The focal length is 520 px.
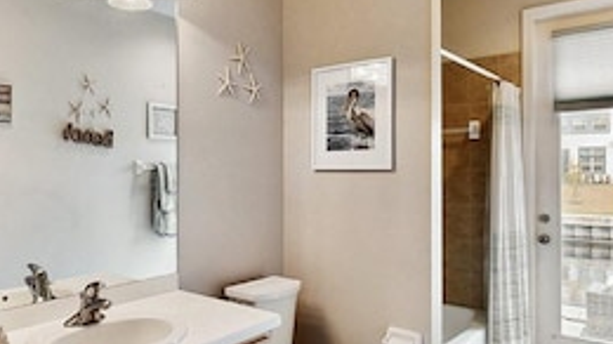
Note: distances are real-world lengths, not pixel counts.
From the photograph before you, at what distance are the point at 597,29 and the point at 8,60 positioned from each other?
3.26 metres

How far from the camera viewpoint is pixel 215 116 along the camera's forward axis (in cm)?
225

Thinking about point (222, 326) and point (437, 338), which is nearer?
point (222, 326)

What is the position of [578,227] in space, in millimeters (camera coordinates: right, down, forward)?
(1582, 336, 3511)

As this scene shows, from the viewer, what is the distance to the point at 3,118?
146 centimetres

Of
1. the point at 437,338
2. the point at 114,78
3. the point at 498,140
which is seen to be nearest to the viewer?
the point at 114,78

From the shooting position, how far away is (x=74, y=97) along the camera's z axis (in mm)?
1675

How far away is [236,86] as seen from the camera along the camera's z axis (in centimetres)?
237

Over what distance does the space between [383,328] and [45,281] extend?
1491mm

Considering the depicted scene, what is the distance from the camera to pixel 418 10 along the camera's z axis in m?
2.32

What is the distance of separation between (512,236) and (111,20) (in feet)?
8.46

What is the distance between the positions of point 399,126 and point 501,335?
1.59 meters

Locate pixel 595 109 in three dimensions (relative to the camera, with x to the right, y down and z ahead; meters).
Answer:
(1.64, -0.37, 3.43)

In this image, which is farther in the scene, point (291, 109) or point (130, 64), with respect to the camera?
point (291, 109)

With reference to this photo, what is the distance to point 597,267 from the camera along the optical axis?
137 inches

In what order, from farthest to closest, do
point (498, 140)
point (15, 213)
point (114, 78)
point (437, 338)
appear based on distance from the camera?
point (498, 140) → point (437, 338) → point (114, 78) → point (15, 213)

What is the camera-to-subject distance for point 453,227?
146 inches

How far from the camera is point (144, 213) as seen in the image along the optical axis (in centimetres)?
193

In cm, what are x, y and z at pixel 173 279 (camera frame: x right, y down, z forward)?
(-56, 43, 203)

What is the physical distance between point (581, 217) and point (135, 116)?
2819mm

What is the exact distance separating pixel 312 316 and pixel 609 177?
2.01 m

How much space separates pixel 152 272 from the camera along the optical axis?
1.95 m

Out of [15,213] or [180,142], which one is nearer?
[15,213]
